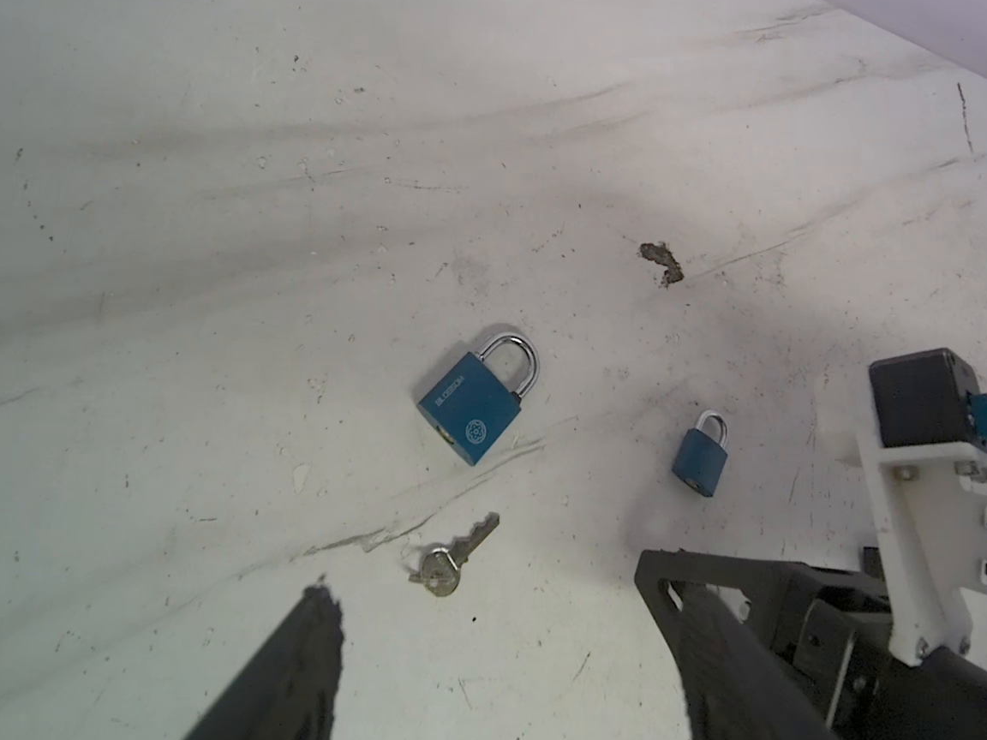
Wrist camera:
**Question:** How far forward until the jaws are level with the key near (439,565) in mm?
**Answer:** About 118 mm along the axis.

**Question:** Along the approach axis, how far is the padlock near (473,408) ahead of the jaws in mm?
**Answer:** Roughly 158 mm ahead of the tips.

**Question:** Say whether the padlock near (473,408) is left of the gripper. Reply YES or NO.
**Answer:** YES

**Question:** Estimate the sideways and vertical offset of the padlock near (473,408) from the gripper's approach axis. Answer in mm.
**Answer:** Move the gripper 18 mm to the left and 77 mm down.

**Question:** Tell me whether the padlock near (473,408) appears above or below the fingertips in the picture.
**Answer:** The padlock near (473,408) appears above the fingertips in the picture.

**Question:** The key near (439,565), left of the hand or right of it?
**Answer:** I'm going with left.

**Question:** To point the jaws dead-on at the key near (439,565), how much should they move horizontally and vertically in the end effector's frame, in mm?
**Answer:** To line the gripper up with the key near (439,565) in its own frame, it should move 33 mm to the left and 128 mm down.

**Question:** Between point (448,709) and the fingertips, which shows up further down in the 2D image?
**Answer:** In the 2D image, point (448,709) appears further down.

